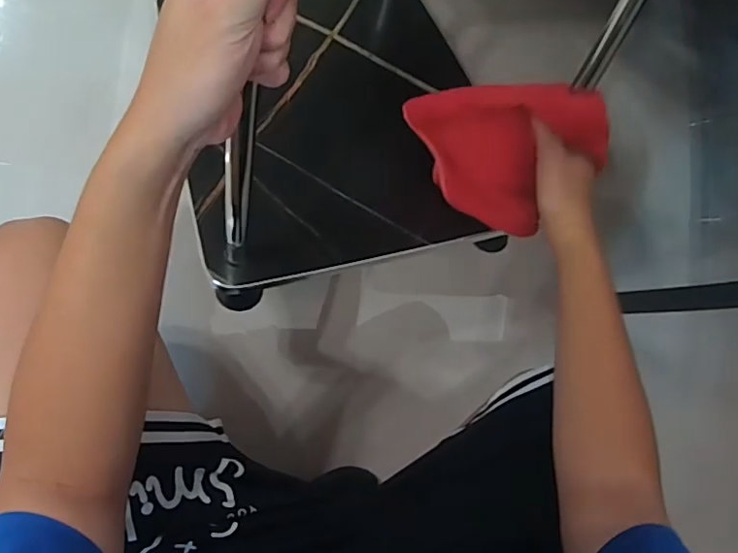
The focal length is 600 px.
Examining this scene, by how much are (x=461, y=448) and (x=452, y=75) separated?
1.345 ft

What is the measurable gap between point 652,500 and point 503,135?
31.7 centimetres

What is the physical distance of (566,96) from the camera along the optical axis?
17.41 inches

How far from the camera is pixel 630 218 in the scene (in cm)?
92.8

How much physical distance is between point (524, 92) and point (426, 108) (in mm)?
98

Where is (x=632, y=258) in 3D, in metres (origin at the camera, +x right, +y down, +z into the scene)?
(0.443, -0.016, 0.937)

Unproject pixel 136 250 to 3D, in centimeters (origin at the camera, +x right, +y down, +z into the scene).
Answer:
(-11.6, -1.1, 28.3)

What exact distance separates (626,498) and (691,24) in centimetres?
99.7

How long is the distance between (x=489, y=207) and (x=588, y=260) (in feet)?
0.344

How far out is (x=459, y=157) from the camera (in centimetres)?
51.2

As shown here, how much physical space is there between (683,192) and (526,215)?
655mm

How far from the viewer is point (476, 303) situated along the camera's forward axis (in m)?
0.835

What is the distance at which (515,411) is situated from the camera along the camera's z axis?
27.15 inches

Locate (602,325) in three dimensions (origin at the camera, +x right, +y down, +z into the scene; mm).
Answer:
(186, 44, 452)

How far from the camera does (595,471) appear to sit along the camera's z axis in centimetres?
40.2

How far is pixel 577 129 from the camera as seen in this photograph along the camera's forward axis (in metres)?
0.438

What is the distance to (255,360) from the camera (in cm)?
73.7

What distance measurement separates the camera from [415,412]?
2.706 ft
